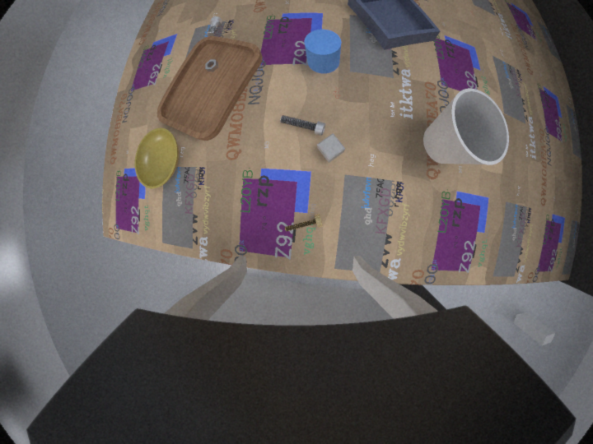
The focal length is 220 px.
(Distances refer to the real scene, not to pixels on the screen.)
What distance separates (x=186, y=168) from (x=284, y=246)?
0.166 metres

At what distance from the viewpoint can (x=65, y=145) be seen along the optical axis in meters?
1.236

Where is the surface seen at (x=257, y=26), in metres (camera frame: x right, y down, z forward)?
(-0.056, -0.282, 0.231)

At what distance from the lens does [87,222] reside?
4.109 ft

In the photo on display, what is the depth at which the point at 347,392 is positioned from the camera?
3.3 cm

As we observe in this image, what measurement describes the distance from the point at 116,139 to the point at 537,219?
0.717 m

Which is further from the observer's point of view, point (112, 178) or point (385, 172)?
point (112, 178)

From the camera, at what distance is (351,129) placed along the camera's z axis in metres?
0.236

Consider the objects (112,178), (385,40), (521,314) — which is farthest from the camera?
(521,314)

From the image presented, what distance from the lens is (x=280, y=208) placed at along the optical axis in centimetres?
25.7

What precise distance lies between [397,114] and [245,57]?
0.209 meters

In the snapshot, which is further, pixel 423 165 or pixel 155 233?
pixel 155 233

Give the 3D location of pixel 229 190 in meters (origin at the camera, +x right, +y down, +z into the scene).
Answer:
(-0.082, -0.039, 0.262)

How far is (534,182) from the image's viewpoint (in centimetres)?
20.1

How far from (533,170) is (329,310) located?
0.781 meters

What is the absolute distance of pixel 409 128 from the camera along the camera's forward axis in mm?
226

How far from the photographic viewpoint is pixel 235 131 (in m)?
0.253

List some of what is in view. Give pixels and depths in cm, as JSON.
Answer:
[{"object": "bolt", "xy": [305, 224], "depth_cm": 24.5}, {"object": "cup", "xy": [473, 128], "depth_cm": 17.8}, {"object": "nut", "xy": [210, 64], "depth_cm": 24.0}, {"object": "cylinder", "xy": [323, 50], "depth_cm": 18.8}, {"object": "bowl", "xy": [156, 158], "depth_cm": 26.7}, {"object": "cube", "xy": [330, 147], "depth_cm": 22.1}]
